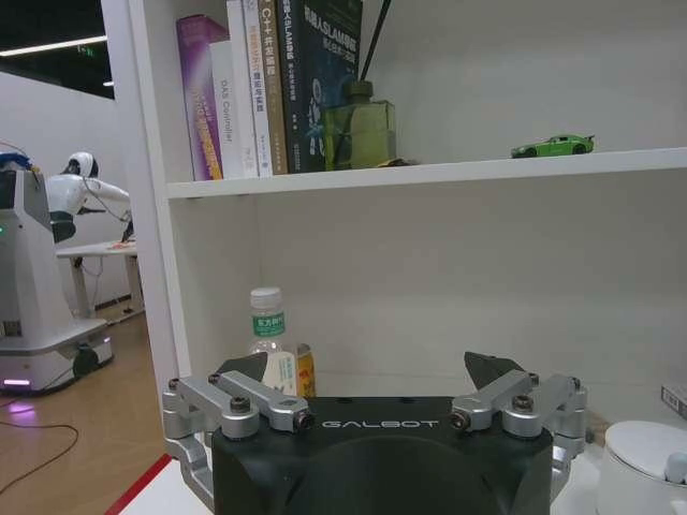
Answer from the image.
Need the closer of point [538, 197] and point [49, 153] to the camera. Of point [49, 153] and point [538, 197], the one nearer the lens is point [538, 197].
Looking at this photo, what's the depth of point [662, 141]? Along the camera's viewing axis, point [662, 141] is 0.58 meters out.
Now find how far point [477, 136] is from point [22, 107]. From point [22, 107] to point [477, 136] it is 4.39 meters.
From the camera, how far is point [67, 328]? The distance between the lens and point [67, 328] is 2.60 meters.
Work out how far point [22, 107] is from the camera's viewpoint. Relative to the camera, point [22, 107] sits at a depth of 3.63 meters.
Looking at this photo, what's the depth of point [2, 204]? The z-distance from the camera to point [2, 204] is 2.29 meters.
